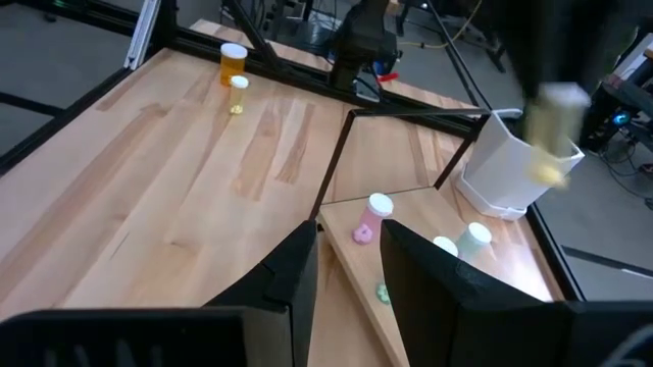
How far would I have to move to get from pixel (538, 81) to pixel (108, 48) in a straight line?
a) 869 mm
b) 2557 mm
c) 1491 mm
b) 2557 mm
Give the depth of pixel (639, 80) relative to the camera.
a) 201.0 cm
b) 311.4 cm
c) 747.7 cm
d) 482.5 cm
b) 311.4 cm
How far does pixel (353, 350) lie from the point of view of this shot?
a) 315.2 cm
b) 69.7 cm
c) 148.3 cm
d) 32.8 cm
d) 32.8 cm
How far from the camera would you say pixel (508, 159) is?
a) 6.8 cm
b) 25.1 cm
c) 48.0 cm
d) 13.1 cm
c) 48.0 cm
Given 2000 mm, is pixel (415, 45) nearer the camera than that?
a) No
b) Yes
a) No
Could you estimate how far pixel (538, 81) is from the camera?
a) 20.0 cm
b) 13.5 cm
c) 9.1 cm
a) 20.0 cm
